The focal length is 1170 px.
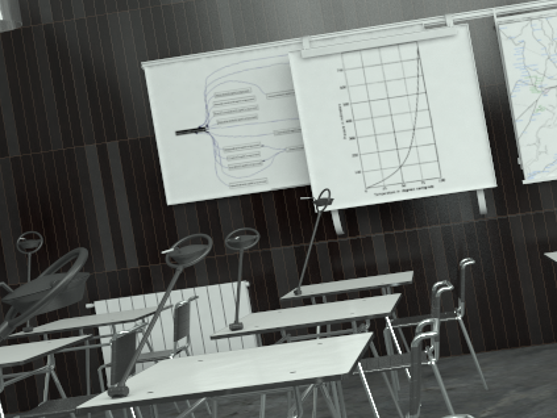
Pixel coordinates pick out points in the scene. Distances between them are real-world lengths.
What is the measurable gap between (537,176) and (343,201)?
4.24ft

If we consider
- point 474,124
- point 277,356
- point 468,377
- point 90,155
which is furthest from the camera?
point 90,155

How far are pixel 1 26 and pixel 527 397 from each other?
3.33 meters

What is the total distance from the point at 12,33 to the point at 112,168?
1.18 m

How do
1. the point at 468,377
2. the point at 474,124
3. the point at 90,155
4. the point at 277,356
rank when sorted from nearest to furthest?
the point at 277,356 < the point at 468,377 < the point at 474,124 < the point at 90,155

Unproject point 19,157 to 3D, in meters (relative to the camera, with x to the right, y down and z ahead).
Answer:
(-1.78, -0.36, 8.18)

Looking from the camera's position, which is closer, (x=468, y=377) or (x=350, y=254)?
(x=468, y=377)

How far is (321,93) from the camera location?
25.0 ft

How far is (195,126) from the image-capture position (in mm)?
7949

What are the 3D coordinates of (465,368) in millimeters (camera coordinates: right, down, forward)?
(1147, 981, 7123)

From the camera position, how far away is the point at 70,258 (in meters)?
1.63

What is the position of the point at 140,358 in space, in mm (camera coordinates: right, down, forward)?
(-766, 832, 6592)

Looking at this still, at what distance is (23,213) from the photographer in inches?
322

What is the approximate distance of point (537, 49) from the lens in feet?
24.6

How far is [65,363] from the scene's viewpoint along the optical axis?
26.8 feet

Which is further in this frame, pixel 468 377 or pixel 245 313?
pixel 245 313

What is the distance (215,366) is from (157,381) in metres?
0.23

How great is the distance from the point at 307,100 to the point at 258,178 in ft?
2.11

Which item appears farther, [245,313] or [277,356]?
[245,313]

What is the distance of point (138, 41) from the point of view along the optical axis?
806 centimetres

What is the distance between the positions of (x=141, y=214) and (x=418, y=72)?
212cm

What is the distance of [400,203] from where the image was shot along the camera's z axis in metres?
7.78

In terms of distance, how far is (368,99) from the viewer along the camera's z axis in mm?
7589
